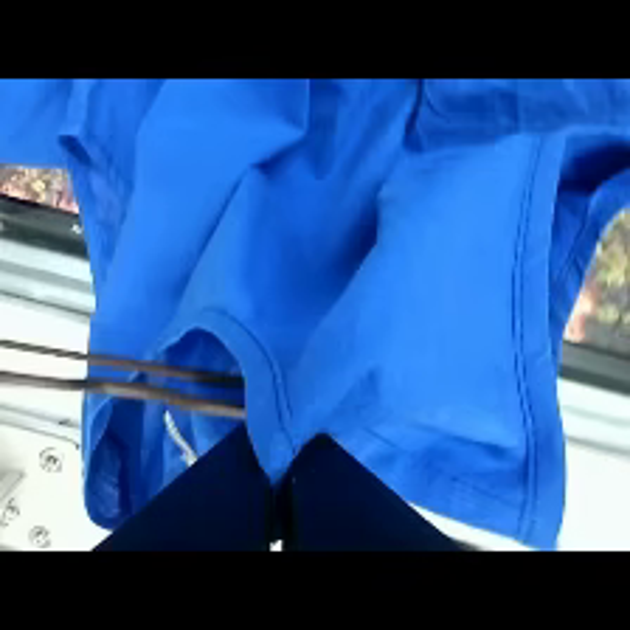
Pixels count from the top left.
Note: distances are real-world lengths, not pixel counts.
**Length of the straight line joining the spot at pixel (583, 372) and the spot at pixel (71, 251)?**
349 mm

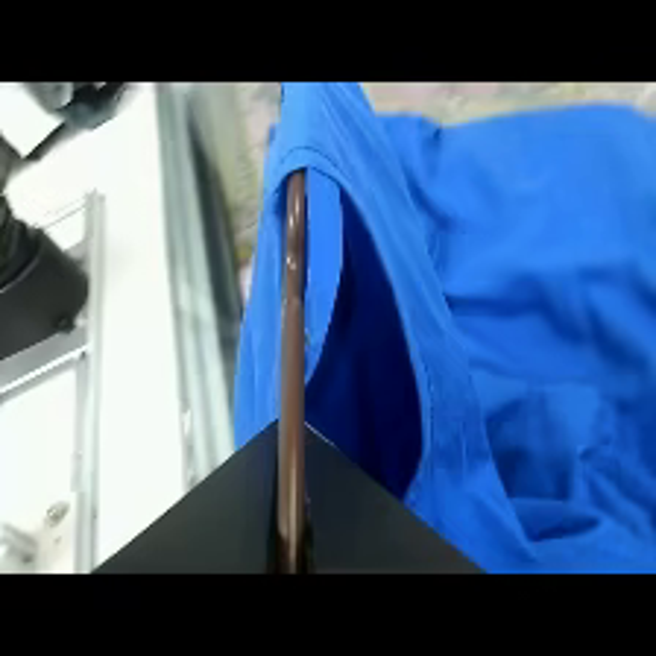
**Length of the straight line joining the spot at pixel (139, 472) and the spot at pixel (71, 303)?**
249 mm

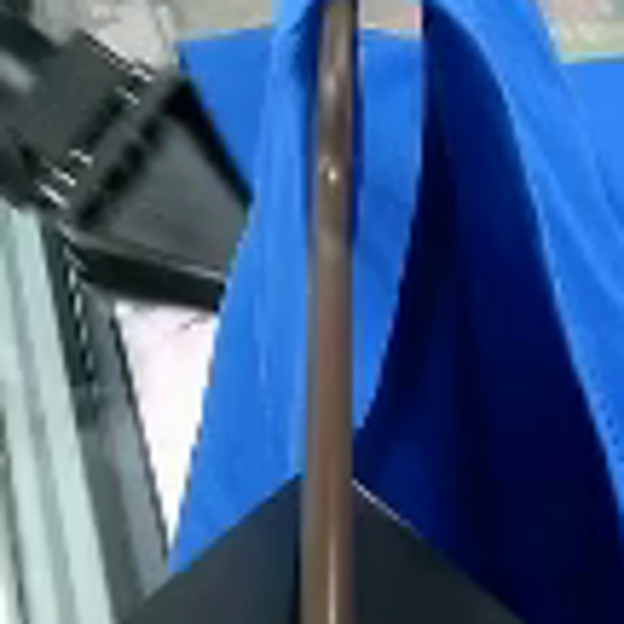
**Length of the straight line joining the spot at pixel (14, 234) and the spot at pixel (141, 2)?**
209 mm

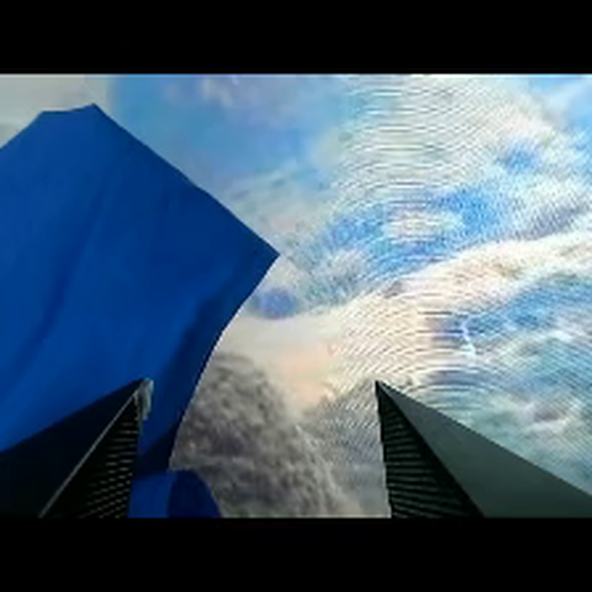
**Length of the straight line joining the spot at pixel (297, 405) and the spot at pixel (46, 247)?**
131 mm

